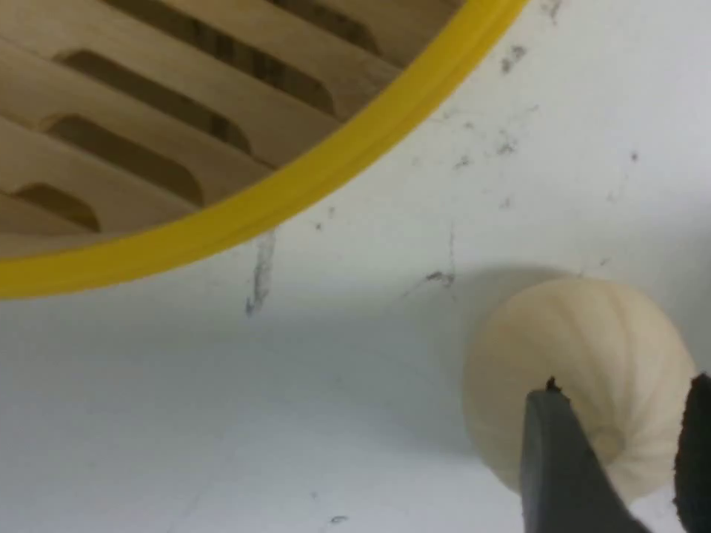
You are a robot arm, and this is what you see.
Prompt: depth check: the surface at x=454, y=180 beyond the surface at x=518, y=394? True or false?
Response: true

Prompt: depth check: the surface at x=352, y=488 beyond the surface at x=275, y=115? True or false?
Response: true

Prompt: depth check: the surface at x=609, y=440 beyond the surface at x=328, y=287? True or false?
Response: false

